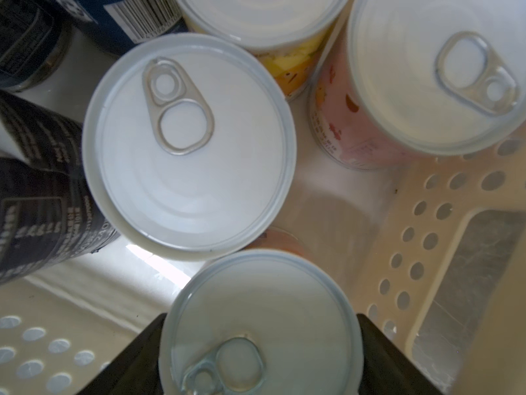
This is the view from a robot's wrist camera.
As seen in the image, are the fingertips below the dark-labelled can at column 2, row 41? yes
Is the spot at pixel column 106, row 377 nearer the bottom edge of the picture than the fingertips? yes
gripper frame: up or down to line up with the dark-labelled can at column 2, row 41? up
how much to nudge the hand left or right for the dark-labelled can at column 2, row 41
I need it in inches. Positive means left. 5
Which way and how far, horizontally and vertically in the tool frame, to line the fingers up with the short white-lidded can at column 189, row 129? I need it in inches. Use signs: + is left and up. [1, 3]
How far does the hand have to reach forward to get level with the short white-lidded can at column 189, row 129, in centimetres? 2
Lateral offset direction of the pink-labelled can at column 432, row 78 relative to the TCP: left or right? right
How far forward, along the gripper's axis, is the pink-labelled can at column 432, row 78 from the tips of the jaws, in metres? 0.03
